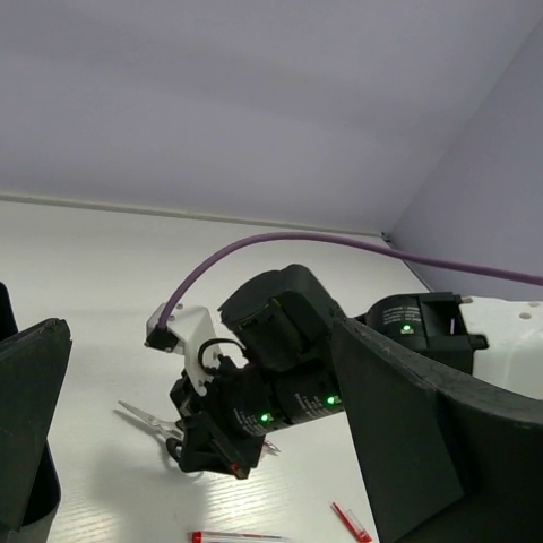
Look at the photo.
the scissors L-R distance from jaws:
Left by 43 millimeters.
lateral gap from the gripper to the red pen:
Right by 149 millimeters.
the scissors ahead of fingertips along the approach axis:
95 millimeters.
